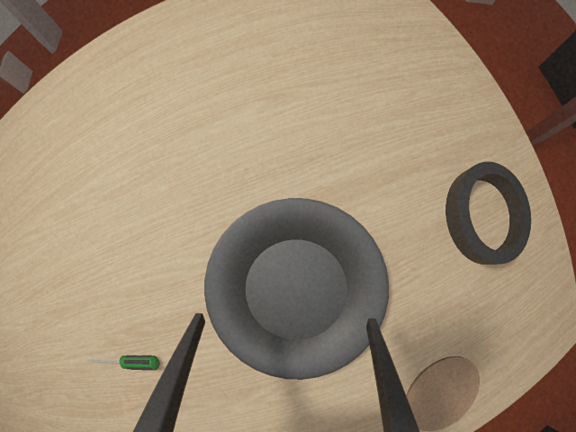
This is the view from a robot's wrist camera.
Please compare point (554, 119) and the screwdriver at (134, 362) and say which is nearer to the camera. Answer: The screwdriver at (134, 362).
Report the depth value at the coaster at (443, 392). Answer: 19.0 centimetres.
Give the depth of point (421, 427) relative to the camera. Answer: 18.4 centimetres.
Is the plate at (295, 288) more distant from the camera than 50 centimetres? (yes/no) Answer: No.
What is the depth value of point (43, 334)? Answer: 22.5 centimetres.
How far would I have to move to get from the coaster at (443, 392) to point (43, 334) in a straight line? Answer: 47.8 centimetres.
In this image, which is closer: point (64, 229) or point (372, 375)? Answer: Point (372, 375).
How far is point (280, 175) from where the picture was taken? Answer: 24.0 centimetres.
